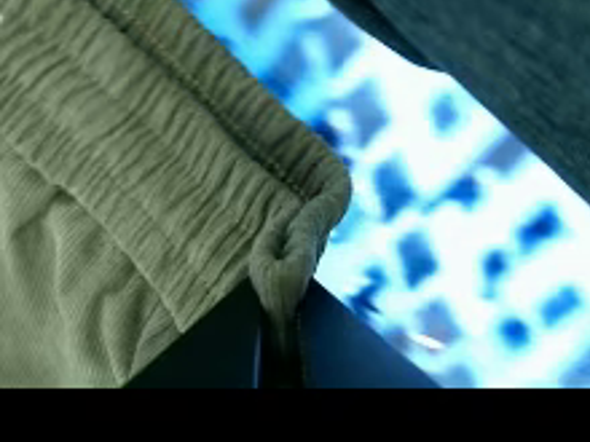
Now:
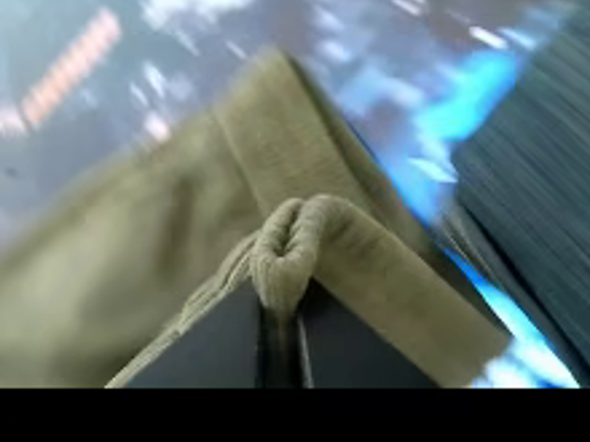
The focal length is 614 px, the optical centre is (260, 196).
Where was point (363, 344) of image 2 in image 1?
on the gripper
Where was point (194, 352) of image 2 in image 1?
on the gripper
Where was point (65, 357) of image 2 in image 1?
out of view
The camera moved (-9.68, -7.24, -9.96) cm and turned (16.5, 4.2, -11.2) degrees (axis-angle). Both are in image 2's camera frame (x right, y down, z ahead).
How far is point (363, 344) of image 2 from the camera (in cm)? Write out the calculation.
In image 1: it moves with the camera, so can't triangulate
Estimated depth: about 13.9 cm
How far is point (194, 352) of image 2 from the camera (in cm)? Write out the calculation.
In image 1: it moves with the camera, so can't triangulate
Estimated depth: about 13.3 cm
